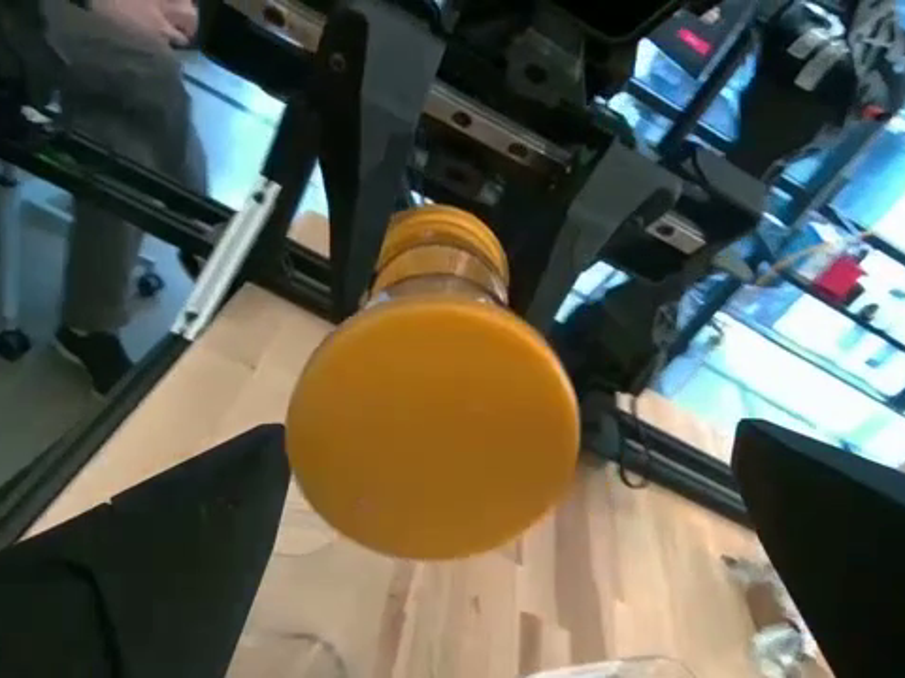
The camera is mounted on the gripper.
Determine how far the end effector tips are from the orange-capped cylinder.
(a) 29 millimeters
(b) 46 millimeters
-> (a) 29 millimeters
